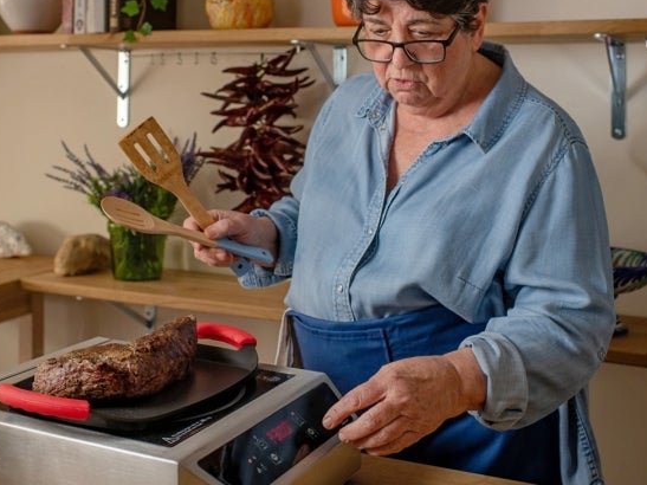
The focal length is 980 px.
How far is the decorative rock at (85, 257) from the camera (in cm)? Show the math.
Edge pixels: (54, 257), (111, 257)
Actual span: about 14.5 cm
Span in pixels = 111 - 54 = 57 px
Depth = focal length * actual span / span in pixels = 980 * 14.5 / 57 = 249.3 cm
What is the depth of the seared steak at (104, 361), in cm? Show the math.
Edge pixels: (31, 389), (198, 338)
Actual span: about 17.0 cm
Span in pixels = sqrt((198 - 31)^2 + (389 - 338)^2) = 175 px
Depth = focal length * actual span / span in pixels = 980 * 17.0 / 175 = 95.2 cm
